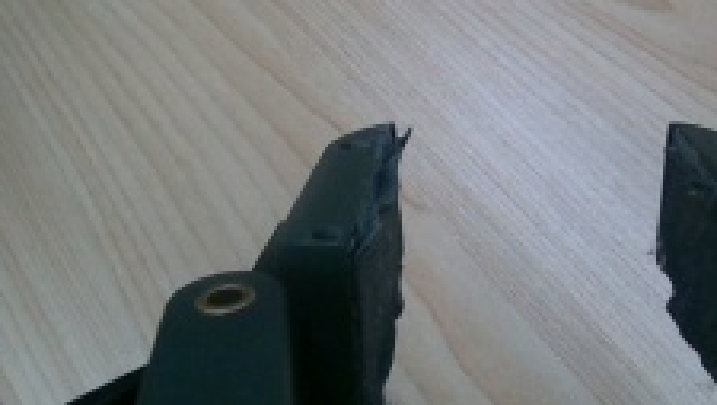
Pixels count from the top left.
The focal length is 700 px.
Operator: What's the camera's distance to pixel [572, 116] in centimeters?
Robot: 18.7 cm or so.
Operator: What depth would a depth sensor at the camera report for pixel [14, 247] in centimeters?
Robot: Close to 23.4 cm.
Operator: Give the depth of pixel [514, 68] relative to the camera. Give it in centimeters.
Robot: Pixel [514, 68] sits about 19.9 cm away.
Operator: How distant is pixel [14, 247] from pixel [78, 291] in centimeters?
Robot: Just about 3.0 cm.
